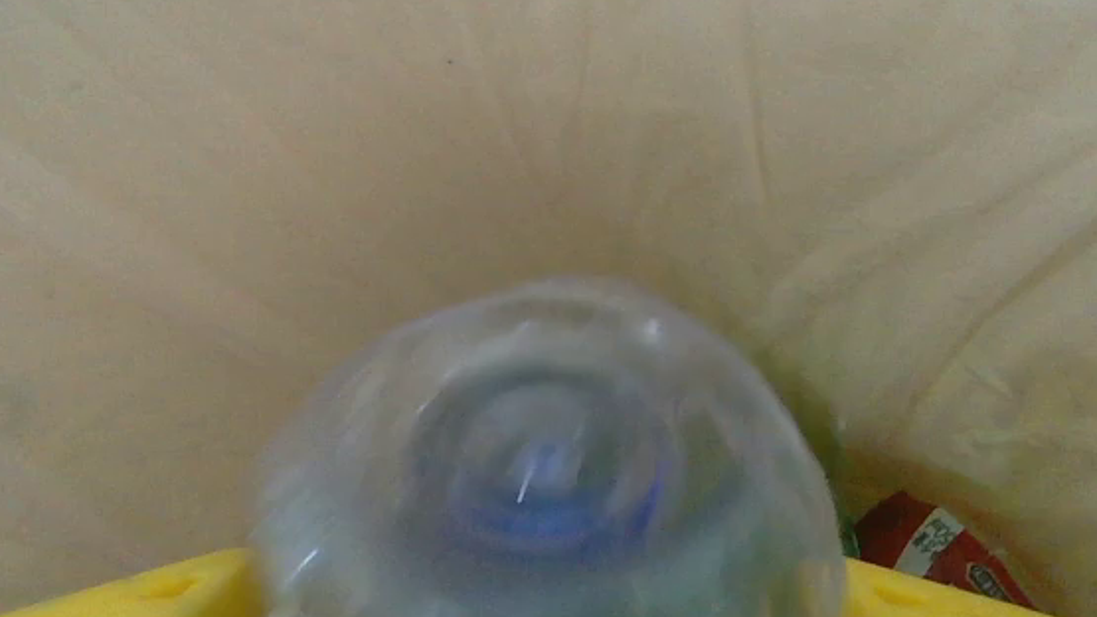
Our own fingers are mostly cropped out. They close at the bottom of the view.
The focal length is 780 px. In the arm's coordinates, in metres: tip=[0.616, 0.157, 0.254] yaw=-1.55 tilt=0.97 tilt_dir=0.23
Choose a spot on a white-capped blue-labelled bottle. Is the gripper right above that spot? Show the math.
White-capped blue-labelled bottle: pixel (550, 528)
Going straight down, the gripper lands at: (534, 593)
Error right in the image ≈ 0.003 m
Error up in the image ≈ 0.006 m
Image right, in the arm's axes = (cos(yaw), sin(yaw)) = (cos(-1.55), sin(-1.55)) = (0.021, -1.000)
Image up, in the arm's axes = (-sin(yaw), cos(yaw)) = (1.000, 0.021)
Move = error right × image right + error up × image up = 0.003 × (0.021, -1.000) + 0.006 × (1.000, 0.021) = (0.006, -0.003) m
Target = tip + move = (0.616, 0.157) + (0.006, -0.003) = (0.622, 0.154) m
Distance to move = √(0.006² + (-0.003)²) = 0.007 m
Lined up (within 0.02 m)? 0.007 < 0.02, so yes
